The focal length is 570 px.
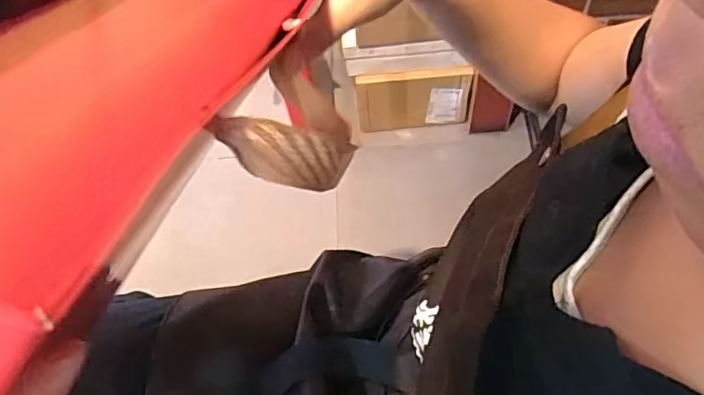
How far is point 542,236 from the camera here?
267 mm

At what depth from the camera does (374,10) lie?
361 mm

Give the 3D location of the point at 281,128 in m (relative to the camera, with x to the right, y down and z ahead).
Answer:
(-0.023, -0.023, 0.186)

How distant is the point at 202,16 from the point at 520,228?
0.176 metres

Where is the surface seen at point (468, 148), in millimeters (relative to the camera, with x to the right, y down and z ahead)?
(284, -119, 1391)

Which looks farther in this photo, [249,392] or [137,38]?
[249,392]

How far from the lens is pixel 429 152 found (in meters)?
1.390

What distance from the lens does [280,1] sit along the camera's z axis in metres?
0.320

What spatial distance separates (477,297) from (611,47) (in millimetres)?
245

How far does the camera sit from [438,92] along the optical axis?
1354 mm

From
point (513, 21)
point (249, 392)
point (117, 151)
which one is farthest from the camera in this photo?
point (249, 392)

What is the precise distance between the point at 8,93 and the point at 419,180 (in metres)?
1.245

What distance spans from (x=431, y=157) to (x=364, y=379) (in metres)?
0.941

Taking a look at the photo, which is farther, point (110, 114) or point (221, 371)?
point (221, 371)

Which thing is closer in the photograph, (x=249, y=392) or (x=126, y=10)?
(x=126, y=10)

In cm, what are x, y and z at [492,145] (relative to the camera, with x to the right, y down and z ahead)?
(34.0, -12.6, 137.9)

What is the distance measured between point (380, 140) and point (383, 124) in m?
0.039

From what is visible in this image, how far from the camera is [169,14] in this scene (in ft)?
0.731

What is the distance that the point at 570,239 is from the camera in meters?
0.262

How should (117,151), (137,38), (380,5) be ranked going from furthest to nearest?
(380,5), (137,38), (117,151)

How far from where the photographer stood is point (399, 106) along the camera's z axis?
1.373 m

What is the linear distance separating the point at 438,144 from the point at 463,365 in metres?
1.154

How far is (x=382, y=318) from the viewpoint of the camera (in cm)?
52.7
